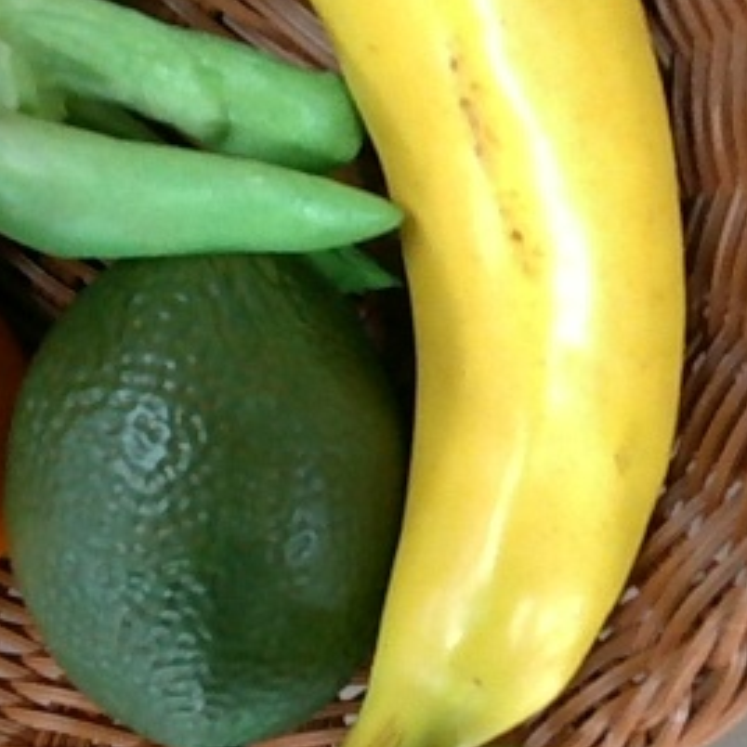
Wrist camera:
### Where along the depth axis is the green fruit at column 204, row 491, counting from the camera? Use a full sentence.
The z-distance from the camera to the green fruit at column 204, row 491 is 14.5 centimetres.

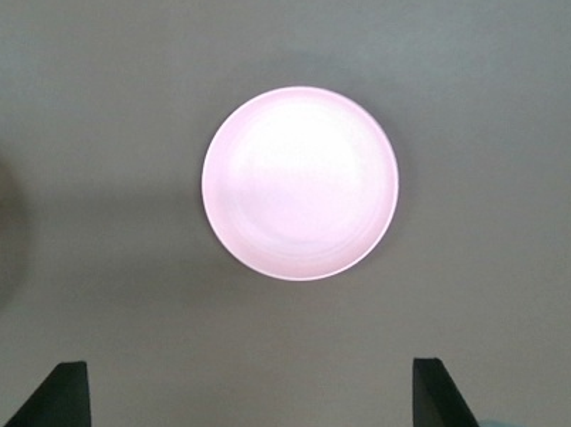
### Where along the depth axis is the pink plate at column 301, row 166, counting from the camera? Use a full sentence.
The z-distance from the camera to the pink plate at column 301, row 166 is 57.0 centimetres.

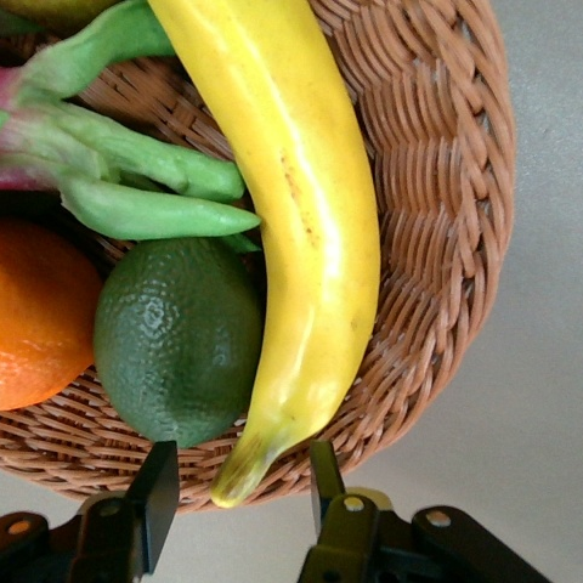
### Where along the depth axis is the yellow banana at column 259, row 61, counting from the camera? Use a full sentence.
The z-distance from the camera to the yellow banana at column 259, row 61 is 12.8 centimetres.

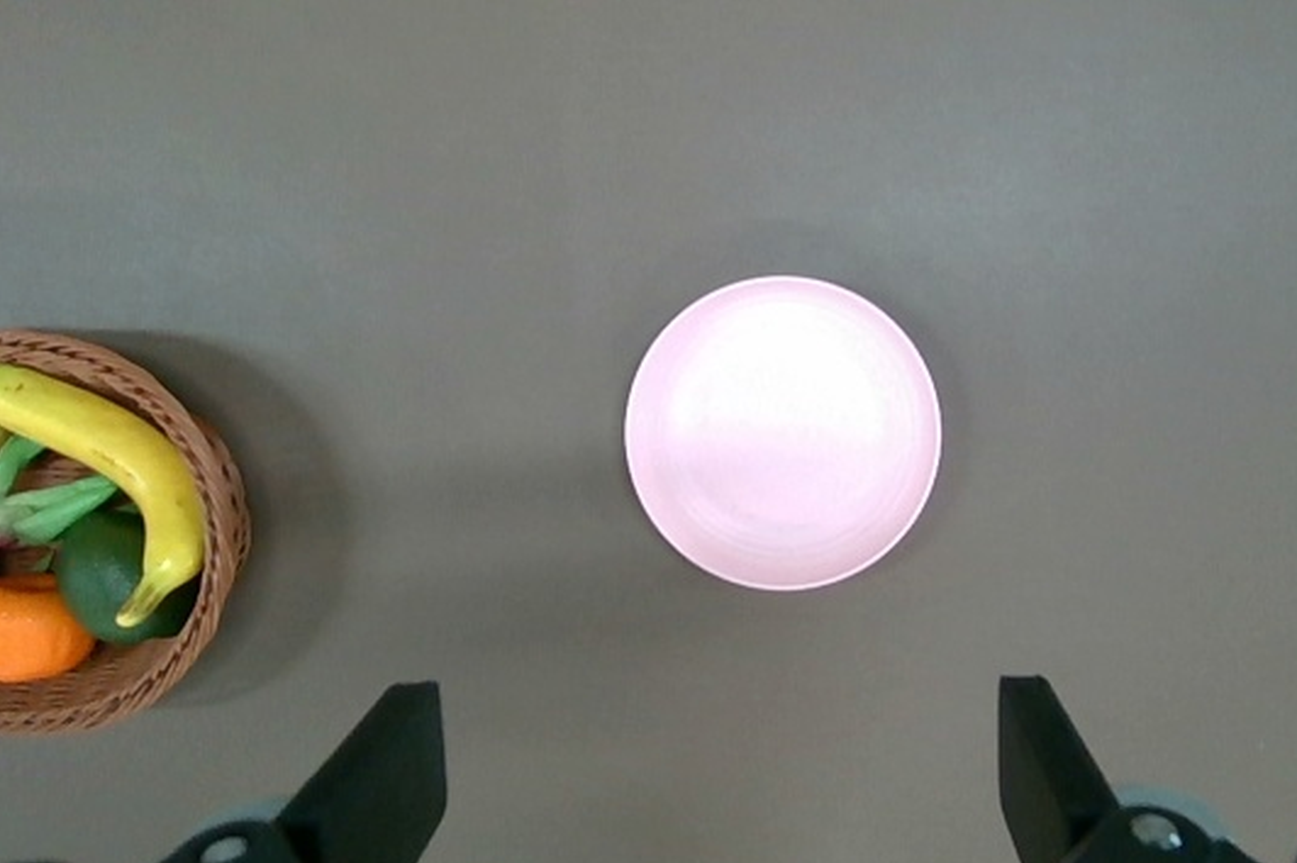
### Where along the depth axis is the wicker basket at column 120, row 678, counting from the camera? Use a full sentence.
The z-distance from the camera to the wicker basket at column 120, row 678 is 58.2 centimetres.

